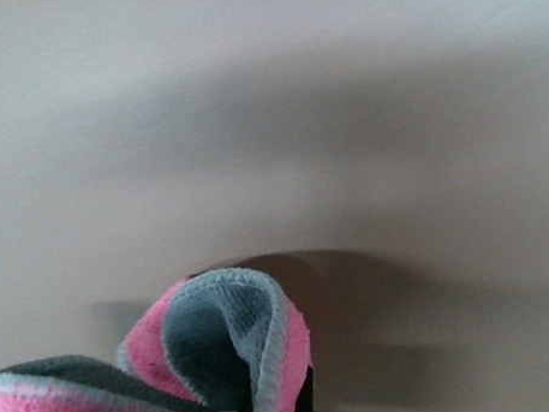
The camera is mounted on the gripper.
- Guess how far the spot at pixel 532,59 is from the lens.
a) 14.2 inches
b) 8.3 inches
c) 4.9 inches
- c
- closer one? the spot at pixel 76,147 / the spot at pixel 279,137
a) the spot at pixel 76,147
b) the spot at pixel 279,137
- b
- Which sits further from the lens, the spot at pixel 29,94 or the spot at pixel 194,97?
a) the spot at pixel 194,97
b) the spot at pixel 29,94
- b
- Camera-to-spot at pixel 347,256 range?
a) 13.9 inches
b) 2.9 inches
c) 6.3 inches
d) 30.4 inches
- c
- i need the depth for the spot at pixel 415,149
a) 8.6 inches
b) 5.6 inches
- b
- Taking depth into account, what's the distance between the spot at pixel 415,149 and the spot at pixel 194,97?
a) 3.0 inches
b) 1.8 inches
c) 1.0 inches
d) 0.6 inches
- a
